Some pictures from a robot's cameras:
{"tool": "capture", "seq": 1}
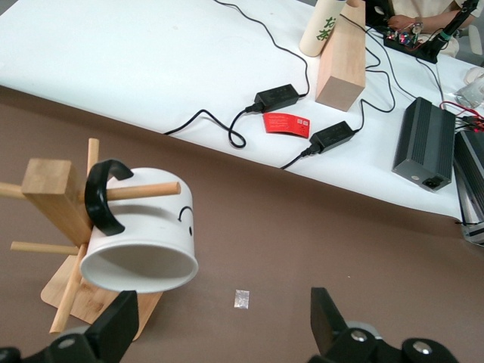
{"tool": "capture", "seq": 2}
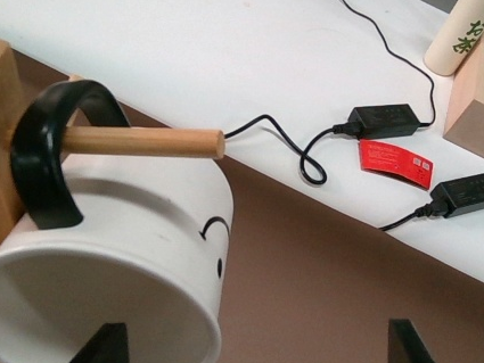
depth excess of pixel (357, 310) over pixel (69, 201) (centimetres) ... 33.4
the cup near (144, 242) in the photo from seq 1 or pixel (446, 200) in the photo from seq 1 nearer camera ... cup near (144, 242) in the photo from seq 1
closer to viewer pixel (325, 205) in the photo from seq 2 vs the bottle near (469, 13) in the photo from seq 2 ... pixel (325, 205) in the photo from seq 2
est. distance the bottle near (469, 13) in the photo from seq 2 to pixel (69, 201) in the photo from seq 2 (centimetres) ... 78.6
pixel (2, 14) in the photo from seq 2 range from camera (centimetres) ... 66.3
